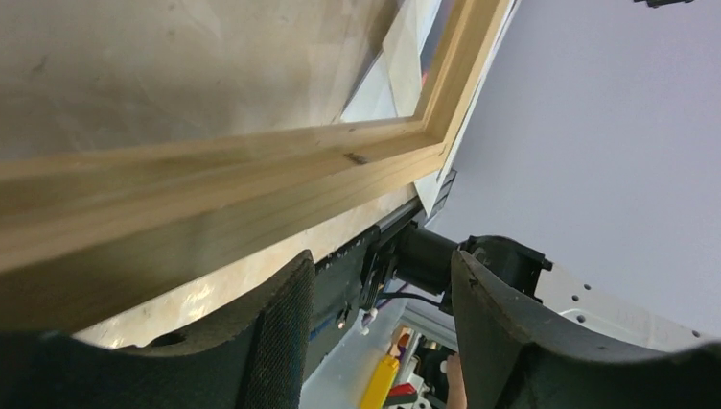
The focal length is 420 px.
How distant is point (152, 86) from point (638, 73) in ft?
2.295

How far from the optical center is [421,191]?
46.2 cm

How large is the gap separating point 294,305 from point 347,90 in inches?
4.97

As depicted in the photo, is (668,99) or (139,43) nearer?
(139,43)

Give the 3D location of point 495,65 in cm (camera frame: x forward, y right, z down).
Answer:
(67.1, 22.2, -22.8)

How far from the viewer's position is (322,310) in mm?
312

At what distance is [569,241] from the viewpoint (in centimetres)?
68.8

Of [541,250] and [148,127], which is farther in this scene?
[541,250]

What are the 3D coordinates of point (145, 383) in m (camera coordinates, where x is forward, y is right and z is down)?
(0.048, -0.024, 0.020)

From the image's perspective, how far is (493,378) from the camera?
0.291 ft

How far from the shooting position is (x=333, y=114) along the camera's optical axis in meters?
0.204

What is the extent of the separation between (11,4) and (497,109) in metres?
0.688

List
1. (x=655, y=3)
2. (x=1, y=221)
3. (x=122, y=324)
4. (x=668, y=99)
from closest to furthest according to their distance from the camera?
(x=1, y=221) < (x=122, y=324) < (x=655, y=3) < (x=668, y=99)

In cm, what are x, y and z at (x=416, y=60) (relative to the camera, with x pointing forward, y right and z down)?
(26.8, 3.7, -9.4)

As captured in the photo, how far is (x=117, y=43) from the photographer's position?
94 mm

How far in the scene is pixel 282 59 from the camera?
0.150m

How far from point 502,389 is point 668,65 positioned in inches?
27.48

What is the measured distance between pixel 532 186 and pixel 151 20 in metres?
0.685

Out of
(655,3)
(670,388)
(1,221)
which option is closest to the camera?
(670,388)

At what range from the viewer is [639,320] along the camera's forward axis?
363 millimetres

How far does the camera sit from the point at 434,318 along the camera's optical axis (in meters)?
0.807

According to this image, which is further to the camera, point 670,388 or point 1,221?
point 1,221
